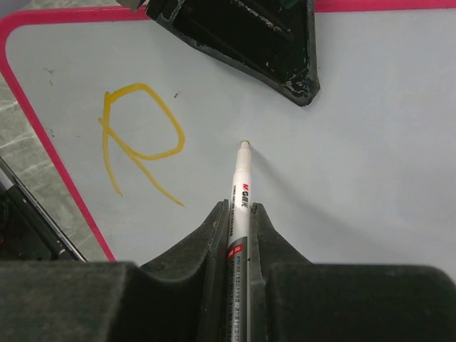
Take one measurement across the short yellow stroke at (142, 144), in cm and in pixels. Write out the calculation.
Actual size ≈ 4.8 cm
Endpoints: (102, 144), (183, 145)
Apparent size = √((183 − 102)² + (145 − 144)²) = 81 px
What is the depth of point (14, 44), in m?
0.15
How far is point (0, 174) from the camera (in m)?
0.40
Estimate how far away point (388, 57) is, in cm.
15.2
